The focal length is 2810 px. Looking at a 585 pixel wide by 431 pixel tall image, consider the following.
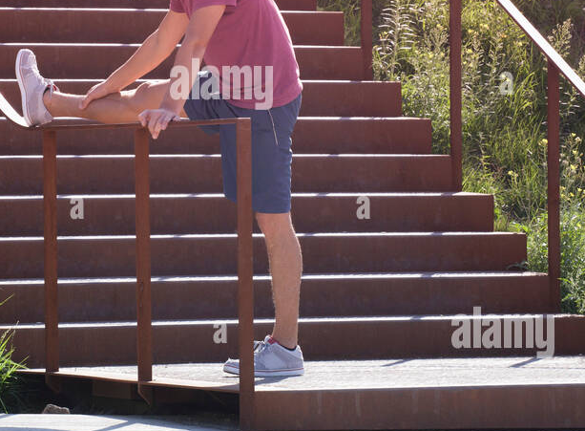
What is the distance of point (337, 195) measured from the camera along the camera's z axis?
12.6m

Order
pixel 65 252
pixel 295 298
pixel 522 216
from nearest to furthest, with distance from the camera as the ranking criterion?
pixel 295 298 → pixel 65 252 → pixel 522 216

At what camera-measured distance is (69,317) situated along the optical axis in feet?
36.3

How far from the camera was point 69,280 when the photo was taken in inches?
444

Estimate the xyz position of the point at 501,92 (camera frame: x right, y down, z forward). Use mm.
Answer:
(1154, -680, 15560)

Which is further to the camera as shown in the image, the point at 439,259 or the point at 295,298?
the point at 439,259

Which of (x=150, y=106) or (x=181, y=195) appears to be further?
(x=181, y=195)

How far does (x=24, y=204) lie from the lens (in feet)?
38.7

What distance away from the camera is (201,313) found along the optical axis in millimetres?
11348

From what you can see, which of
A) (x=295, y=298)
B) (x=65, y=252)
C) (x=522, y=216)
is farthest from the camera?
(x=522, y=216)

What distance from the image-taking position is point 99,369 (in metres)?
10.3

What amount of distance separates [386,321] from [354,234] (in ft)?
3.44

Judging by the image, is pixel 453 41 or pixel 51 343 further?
pixel 453 41

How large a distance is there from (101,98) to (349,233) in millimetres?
2407

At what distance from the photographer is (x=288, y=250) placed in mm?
9526

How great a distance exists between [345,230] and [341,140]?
955mm

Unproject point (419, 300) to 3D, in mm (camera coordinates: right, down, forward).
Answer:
(531, 355, 11815)

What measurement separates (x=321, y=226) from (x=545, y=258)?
1283mm

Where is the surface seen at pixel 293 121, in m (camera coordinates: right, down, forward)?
(0.00, -0.32, 9.70)

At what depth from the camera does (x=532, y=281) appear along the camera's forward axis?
12.1 metres

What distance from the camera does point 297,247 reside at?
31.6ft

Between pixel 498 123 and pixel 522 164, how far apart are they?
0.47m

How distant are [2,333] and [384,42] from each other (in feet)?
19.7
